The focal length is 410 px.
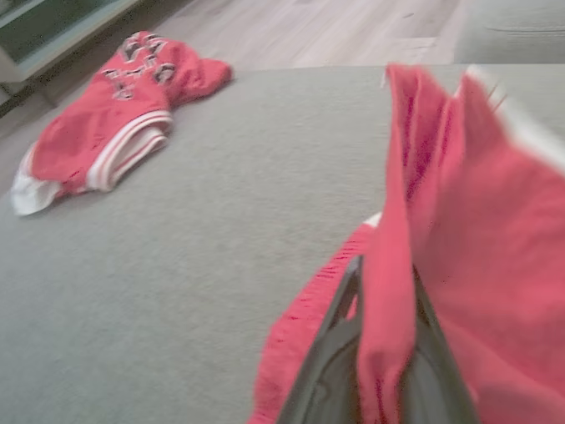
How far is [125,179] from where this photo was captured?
411 mm

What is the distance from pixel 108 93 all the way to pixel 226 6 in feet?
5.755

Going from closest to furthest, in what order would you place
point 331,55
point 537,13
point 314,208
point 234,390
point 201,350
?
point 234,390
point 201,350
point 314,208
point 537,13
point 331,55

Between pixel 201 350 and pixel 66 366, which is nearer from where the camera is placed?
pixel 201 350

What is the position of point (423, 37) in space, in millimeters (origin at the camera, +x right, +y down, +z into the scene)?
(409, -517, 1170)

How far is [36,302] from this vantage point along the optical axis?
344mm

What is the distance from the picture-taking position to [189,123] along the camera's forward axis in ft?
1.471

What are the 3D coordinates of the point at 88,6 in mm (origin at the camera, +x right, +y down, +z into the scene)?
(-886, -955, 2162)

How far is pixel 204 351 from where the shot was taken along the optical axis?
236 mm

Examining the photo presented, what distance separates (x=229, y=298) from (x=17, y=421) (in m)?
0.153

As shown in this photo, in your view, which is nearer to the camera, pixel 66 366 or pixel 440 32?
pixel 66 366

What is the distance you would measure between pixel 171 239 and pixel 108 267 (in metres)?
0.053

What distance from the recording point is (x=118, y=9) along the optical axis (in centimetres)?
202.0

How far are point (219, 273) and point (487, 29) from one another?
408 millimetres

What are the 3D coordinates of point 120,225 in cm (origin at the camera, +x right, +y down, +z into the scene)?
(-12.5, 1.2, 35.9)

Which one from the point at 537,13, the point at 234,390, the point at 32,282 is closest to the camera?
the point at 234,390

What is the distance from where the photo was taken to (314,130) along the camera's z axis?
339 millimetres

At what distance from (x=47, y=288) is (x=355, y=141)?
0.258m

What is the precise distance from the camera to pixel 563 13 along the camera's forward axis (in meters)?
0.386

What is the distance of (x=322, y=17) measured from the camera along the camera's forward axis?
60.91 inches

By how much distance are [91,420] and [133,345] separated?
1.72 inches

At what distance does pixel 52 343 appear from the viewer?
0.999 feet

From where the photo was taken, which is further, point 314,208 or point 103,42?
point 103,42
